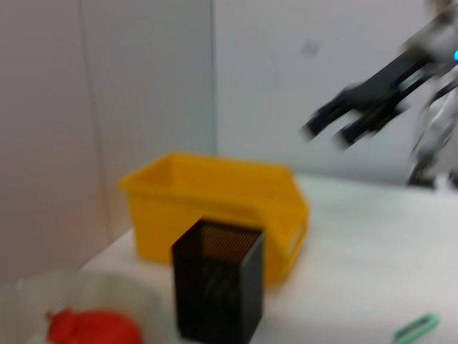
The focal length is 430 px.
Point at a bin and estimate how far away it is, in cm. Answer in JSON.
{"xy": [215, 208], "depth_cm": 50.7}
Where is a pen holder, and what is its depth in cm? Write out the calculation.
Location: (218, 287)
Edges: (173, 280), (262, 281)
Apparent size = sqrt((262 - 173)^2 + (281 - 280)^2) = 89 px
Real size: about 9.0 cm
Depth = focal length * real size / apparent size = 430 * 9.0 / 89 = 43.5 cm
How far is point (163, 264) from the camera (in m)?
0.570
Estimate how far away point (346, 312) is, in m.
0.480
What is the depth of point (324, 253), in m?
0.592
